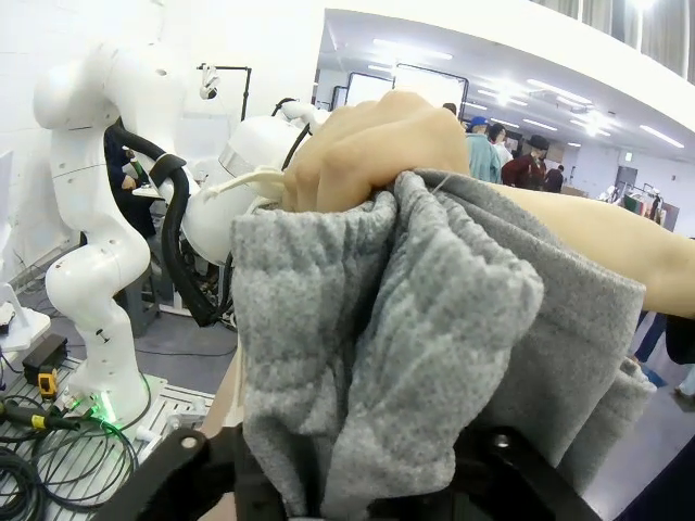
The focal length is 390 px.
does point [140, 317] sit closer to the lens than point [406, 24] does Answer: yes
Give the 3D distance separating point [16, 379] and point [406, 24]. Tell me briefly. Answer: Around 4.29m, point to point.
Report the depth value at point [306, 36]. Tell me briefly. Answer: Roughly 3.40m.
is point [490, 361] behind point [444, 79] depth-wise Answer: no
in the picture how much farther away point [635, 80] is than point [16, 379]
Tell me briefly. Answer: Depth difference is 2.50m.
